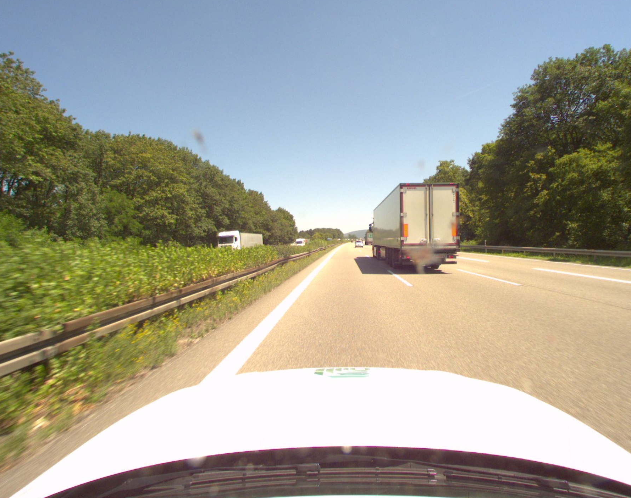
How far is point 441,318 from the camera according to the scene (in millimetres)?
6450

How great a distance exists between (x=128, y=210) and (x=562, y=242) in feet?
181

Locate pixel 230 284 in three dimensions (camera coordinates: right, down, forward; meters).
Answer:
(-2.15, 0.88, 8.96)

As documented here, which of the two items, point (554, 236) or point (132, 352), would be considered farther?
point (554, 236)

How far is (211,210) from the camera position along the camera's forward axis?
7209cm

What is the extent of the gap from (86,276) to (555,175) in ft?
116

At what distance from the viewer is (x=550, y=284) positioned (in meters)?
10.7

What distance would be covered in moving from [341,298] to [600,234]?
93.9ft

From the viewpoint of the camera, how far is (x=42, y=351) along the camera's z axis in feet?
11.6

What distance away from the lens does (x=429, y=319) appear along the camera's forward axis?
641cm

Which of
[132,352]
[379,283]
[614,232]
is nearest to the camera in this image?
[132,352]

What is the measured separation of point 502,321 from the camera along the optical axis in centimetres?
607

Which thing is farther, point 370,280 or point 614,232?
point 614,232

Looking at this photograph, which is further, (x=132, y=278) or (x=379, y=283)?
(x=379, y=283)

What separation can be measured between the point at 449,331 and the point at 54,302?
17.1ft

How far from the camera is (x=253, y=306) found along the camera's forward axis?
8184 mm

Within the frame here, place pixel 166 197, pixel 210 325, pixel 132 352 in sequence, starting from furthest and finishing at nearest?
pixel 166 197 > pixel 210 325 > pixel 132 352

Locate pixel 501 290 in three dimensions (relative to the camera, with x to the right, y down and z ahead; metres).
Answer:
(5.46, 1.19, 9.76)

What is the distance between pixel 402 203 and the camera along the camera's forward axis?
14.4m

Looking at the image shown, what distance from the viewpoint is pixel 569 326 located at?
5618 millimetres

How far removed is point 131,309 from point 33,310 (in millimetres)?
1468

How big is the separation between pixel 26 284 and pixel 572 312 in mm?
8644

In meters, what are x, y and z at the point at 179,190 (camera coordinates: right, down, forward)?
(-21.43, -9.25, 55.97)
